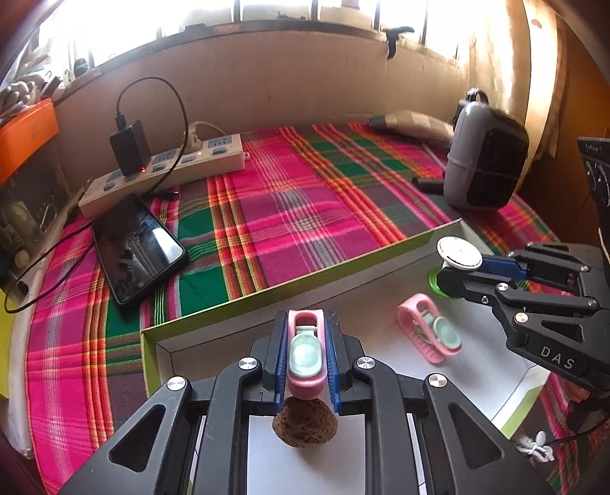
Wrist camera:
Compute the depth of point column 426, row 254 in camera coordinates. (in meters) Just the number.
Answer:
0.172
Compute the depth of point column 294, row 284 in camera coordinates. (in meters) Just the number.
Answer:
0.129
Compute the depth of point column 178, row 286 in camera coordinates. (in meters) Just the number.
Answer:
0.162
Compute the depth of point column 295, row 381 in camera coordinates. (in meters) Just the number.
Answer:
0.084
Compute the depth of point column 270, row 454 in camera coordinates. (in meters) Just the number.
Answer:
0.094
